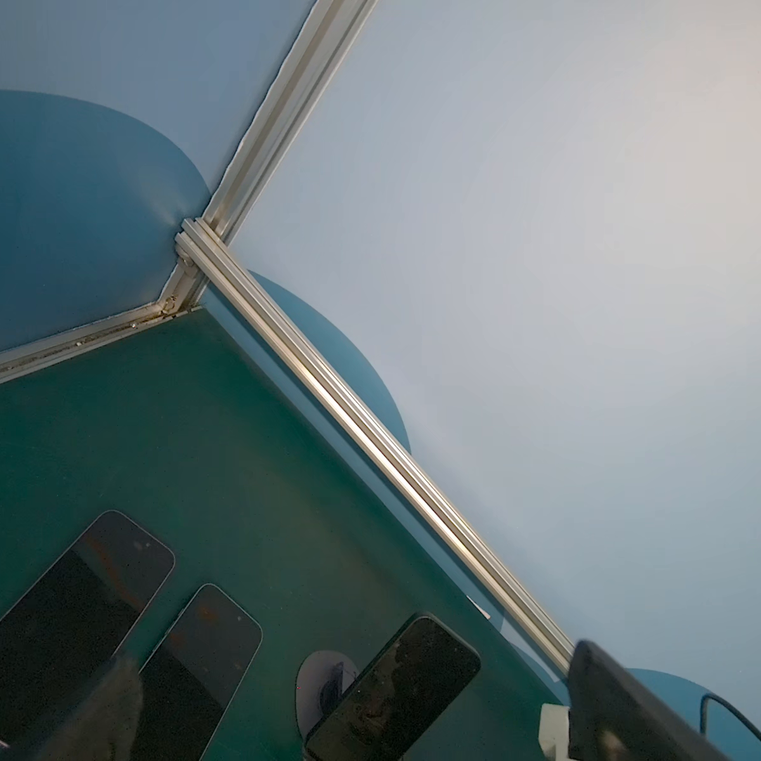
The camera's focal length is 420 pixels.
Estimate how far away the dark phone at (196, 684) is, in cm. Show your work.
Real size ≈ 7.2 cm
Opposite edges: (147, 659), (230, 701)
Apparent size = sqrt((230 - 147)^2 + (701 - 659)^2) = 93 px
Distance from the camera = focal length * real size / apparent size = 420 * 7.2 / 93 = 32.5 cm
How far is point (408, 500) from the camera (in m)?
0.533
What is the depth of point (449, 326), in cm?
48.8
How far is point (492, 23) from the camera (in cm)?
37.3
